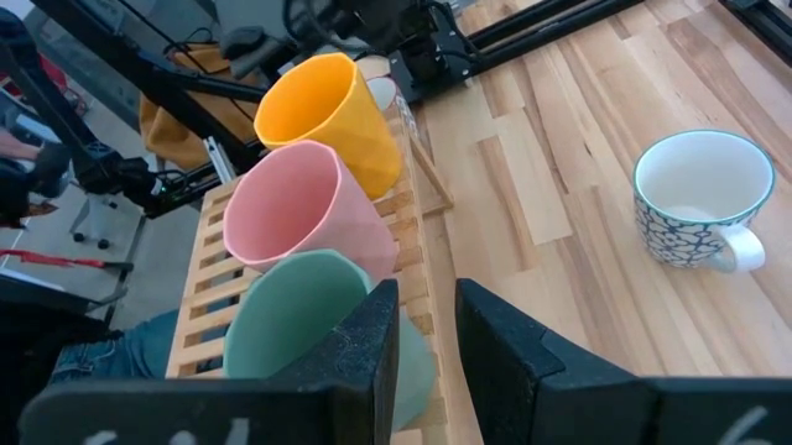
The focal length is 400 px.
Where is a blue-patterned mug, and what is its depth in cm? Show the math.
Location: (705, 173)
Edges: (694, 265), (709, 130)
Size in pixels = √((709 − 694)² + (265 − 130)²) = 136 px
True size ≈ 11.2 cm
Distance from the camera = focal length × true size / size in pixels = 400 × 11.2 / 136 = 32.9 cm
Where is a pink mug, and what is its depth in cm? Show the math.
Location: (301, 209)
Edges: (231, 200), (378, 216)
Size in pixels = √((378 − 231)² + (216 − 200)²) = 148 px
True size ≈ 9.7 cm
Distance from the camera = focal length × true size / size in pixels = 400 × 9.7 / 148 = 26.2 cm
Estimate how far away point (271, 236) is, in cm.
27.6
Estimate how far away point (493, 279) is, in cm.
44.1
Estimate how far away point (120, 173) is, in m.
0.72
